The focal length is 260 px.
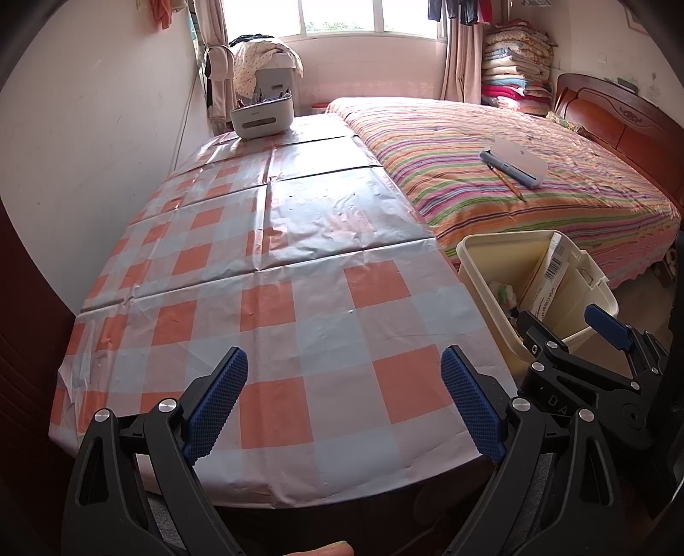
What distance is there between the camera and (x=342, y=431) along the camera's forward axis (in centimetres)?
16.8

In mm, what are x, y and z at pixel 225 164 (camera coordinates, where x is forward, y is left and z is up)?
(596, 310, 309)

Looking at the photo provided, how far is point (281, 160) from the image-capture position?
55.6 cm

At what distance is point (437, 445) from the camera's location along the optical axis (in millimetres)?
153

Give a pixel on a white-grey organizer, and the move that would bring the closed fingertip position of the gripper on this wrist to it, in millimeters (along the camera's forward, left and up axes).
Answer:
(262,116), offset (547, 252, 549)

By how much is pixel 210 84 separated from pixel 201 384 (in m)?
1.911

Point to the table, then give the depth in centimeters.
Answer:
[299,273], 28.6 centimeters

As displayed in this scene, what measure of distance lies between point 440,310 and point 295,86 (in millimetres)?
2213

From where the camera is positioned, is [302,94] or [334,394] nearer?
[334,394]

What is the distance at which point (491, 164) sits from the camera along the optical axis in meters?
0.460

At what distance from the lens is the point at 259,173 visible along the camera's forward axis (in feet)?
1.665

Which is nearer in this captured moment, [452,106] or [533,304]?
[533,304]

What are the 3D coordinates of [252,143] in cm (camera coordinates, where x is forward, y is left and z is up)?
(70.7, 28.4, 43.0)

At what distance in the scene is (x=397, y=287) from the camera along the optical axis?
261mm

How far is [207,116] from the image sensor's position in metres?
1.261

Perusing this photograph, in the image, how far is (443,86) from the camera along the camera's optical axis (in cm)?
211.3

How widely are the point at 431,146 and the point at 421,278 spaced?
0.448m

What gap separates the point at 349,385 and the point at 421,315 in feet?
0.305
